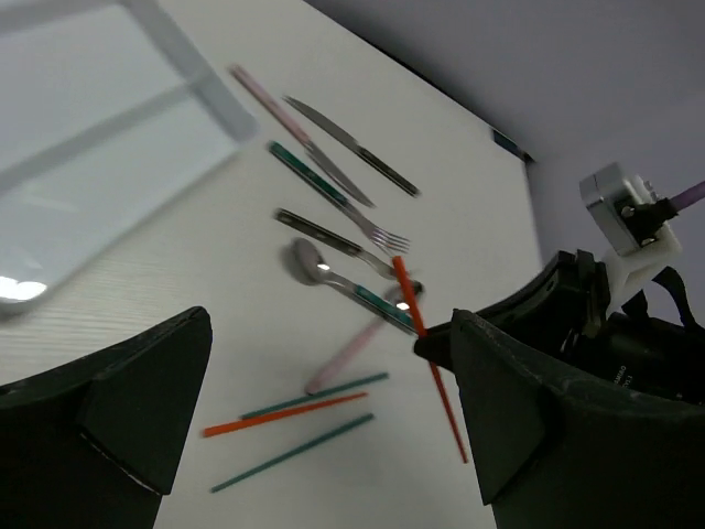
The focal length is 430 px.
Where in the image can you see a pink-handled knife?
(270, 99)

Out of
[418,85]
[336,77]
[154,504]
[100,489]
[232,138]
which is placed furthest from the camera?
[418,85]

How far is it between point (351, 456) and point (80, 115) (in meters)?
0.407

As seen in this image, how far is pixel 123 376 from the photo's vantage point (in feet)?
0.306

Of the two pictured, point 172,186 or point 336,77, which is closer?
point 172,186

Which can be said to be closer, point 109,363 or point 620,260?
point 109,363

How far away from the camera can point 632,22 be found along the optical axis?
643mm

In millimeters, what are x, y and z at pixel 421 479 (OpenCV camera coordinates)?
(91, 248, 506)

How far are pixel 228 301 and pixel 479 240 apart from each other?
0.474 m

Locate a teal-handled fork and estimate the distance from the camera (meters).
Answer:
[320,181], 0.508 meters

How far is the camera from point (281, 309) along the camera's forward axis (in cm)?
44.0

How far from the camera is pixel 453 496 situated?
21.04 inches

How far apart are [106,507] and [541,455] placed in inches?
3.41

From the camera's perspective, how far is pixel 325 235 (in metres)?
0.497

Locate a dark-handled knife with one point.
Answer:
[353,143]

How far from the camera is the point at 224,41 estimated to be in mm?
477

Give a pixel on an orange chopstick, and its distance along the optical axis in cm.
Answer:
[288, 412], 41.3 cm

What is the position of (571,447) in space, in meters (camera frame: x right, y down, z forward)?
(0.036, 0.028, 0.068)

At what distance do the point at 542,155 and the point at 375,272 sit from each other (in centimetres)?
61.9

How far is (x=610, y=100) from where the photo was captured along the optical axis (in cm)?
79.9

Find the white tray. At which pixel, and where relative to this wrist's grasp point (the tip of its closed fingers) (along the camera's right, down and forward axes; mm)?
[109,132], offset (-196, -133, 218)

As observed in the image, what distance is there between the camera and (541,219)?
91.9 centimetres
